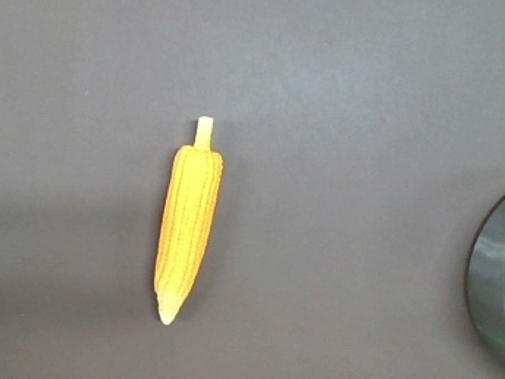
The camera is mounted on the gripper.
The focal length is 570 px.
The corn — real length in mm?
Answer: 208 millimetres
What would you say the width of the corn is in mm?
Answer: 47 millimetres
